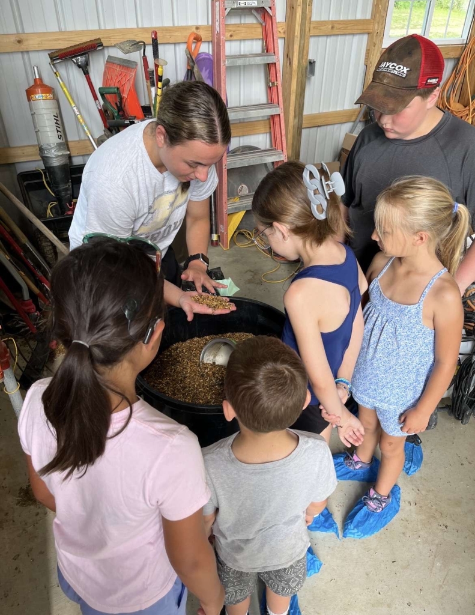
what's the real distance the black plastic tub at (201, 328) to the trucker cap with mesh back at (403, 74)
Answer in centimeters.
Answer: 97.2 cm.
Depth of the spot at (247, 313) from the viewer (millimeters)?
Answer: 1903 mm.
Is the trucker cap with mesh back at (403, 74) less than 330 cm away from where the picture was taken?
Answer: Yep.
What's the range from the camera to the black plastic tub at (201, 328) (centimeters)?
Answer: 192.6 cm.
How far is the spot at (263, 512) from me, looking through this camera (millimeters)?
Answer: 1276 mm.
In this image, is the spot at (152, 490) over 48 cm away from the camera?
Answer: Yep.
